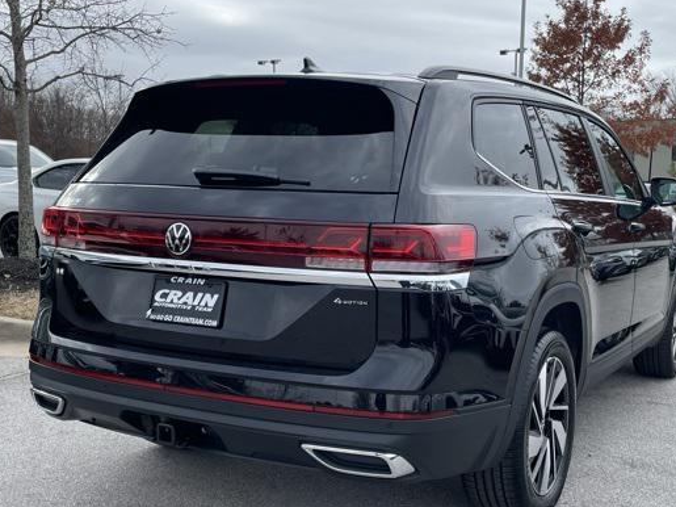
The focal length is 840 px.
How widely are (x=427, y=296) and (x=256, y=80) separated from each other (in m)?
1.12

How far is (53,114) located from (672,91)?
34058 millimetres

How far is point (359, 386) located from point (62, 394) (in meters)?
1.23

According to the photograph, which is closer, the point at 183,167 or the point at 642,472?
the point at 183,167

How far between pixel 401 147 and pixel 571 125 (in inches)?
70.5

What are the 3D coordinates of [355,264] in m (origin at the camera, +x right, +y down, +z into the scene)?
(0.06, 0.04, 2.72)

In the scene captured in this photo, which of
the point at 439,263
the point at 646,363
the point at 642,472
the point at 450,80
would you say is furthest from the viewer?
the point at 646,363

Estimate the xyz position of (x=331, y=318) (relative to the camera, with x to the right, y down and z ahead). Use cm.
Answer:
(-2, 21, 274)

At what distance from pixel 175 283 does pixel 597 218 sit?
214cm

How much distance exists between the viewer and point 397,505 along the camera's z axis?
3.63 m

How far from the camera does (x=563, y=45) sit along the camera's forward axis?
81.3 ft

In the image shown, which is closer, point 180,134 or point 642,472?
point 180,134

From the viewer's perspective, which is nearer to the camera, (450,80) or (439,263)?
(439,263)

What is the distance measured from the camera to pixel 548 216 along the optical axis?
346 centimetres

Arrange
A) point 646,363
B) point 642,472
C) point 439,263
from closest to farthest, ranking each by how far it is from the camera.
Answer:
point 439,263, point 642,472, point 646,363

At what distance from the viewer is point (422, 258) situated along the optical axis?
270 centimetres

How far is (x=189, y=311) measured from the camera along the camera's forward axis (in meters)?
2.97

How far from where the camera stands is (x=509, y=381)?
2.99 meters

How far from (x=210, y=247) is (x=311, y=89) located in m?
0.69

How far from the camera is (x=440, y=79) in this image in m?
3.19

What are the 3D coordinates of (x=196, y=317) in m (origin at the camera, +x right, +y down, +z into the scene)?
(-0.49, 0.22, 2.94)

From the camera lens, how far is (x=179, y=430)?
9.74ft

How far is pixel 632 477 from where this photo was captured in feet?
13.0
